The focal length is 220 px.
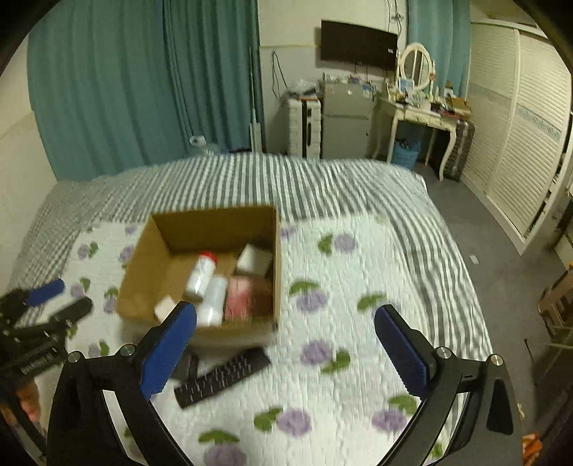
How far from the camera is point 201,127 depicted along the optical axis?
2018mm

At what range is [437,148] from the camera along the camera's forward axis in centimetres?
180.4

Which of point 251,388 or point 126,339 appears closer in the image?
point 251,388

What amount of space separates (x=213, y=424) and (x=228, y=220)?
305mm

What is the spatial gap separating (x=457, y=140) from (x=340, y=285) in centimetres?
225.7

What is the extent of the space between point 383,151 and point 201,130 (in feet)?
6.304

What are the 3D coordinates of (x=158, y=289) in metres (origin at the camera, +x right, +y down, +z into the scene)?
(-0.223, 0.086, 0.334)

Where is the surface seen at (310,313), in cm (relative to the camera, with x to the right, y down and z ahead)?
(3.6, 11.0, 32.1)

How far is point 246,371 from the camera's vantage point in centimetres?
25.6

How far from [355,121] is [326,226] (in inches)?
65.54

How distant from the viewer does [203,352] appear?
11.24 inches

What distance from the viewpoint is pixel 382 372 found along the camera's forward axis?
23.2cm

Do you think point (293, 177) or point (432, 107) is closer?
point (293, 177)

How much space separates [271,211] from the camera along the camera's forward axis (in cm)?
33.9

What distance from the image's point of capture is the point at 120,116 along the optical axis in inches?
40.02

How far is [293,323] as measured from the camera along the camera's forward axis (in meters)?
0.315

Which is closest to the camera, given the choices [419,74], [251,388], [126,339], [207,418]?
[207,418]

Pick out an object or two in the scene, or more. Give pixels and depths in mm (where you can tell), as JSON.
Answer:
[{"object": "wardrobe", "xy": [519, 125]}, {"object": "black remote", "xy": [222, 376], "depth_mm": 243}]
